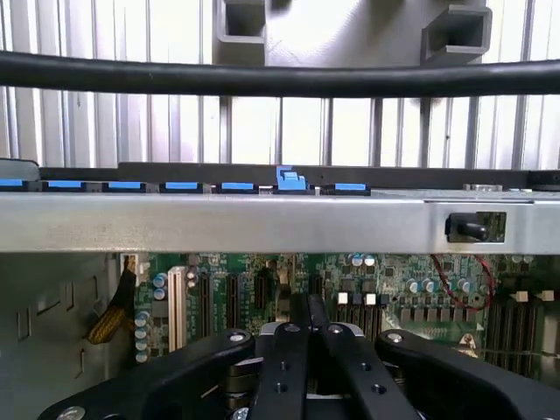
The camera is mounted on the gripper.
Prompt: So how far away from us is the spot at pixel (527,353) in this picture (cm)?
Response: Somewhere near 27.4cm.

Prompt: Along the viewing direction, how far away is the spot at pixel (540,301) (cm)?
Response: I'd say 25.9cm.

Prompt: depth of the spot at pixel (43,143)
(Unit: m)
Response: The spot at pixel (43,143) sits about 0.258m away.

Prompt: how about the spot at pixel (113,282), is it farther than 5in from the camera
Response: yes

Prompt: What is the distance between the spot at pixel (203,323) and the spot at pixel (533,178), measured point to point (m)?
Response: About 0.272m, straight-line.

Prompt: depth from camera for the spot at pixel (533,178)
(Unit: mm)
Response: Estimated at 259mm.

